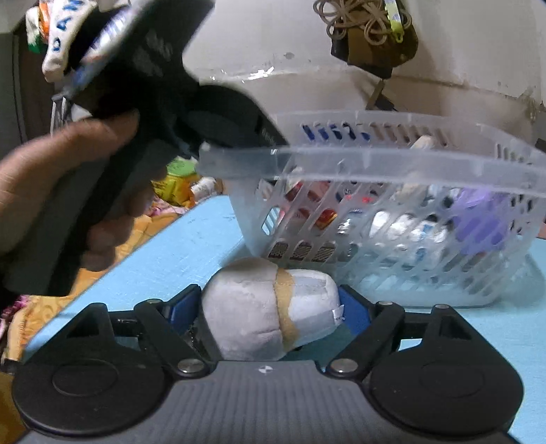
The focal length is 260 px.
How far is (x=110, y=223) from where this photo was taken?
121 mm

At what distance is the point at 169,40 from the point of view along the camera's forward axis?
9.3 centimetres

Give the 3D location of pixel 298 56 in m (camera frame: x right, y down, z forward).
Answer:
(0.098, -0.628, 0.850)

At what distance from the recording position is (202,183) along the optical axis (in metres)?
1.077

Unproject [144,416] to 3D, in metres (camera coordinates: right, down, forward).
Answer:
(-0.024, 0.037, 0.035)

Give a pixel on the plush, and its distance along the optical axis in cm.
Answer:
(272,308), 10.8 cm

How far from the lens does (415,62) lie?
75.6cm

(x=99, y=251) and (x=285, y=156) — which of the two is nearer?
(x=99, y=251)

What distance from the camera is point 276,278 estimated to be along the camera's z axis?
119 mm

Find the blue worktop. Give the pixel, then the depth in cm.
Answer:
[188,234], 33.2 cm

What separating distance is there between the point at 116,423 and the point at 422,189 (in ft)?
0.522

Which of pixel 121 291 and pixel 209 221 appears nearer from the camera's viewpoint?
pixel 121 291

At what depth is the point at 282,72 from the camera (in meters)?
0.892

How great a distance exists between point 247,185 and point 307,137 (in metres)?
0.158

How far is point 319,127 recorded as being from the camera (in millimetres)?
294

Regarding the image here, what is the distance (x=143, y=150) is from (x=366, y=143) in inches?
9.71

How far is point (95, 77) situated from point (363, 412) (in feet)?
0.468

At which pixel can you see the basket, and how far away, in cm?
(395, 160), 12.2 cm

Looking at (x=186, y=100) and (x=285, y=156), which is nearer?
(x=186, y=100)

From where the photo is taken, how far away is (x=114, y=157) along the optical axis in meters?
0.110
